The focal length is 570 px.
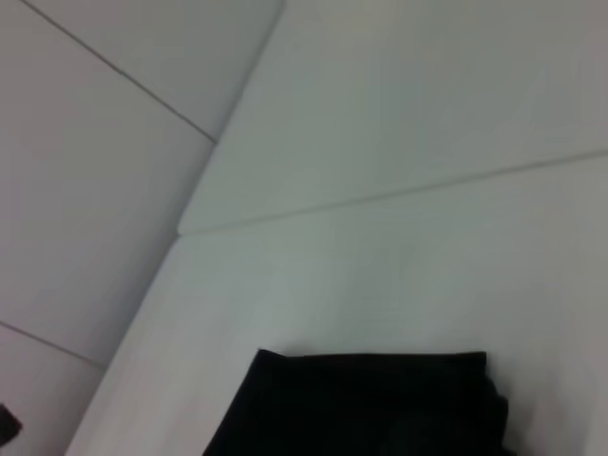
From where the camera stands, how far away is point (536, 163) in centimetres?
41.8

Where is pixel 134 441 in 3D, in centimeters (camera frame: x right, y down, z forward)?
(-19.0, 22.9, 63.1)

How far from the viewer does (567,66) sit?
17.68 inches

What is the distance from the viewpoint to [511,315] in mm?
365

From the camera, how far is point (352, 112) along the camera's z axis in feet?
2.174

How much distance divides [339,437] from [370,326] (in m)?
0.087

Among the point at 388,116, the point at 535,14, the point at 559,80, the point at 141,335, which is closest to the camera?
the point at 559,80

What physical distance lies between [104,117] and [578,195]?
0.693 m

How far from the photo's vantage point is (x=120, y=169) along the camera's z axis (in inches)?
34.41

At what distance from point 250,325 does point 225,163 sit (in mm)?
359

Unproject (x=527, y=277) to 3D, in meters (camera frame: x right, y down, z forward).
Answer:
(0.140, 0.031, 0.372)

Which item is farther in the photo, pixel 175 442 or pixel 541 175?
pixel 175 442

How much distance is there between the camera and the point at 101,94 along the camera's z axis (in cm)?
85.5

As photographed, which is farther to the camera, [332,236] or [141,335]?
[141,335]

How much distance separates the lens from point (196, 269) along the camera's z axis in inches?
29.72

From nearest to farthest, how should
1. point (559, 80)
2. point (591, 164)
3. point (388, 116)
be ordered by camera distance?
point (591, 164), point (559, 80), point (388, 116)

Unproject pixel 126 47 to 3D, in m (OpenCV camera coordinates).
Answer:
(-0.276, -0.276, 0.878)

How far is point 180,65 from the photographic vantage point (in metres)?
0.933

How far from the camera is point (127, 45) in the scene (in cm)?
87.9

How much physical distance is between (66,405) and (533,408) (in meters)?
0.707

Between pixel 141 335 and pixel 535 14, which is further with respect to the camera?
pixel 141 335

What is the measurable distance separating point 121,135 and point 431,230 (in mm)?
581

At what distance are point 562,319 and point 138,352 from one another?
56.0cm
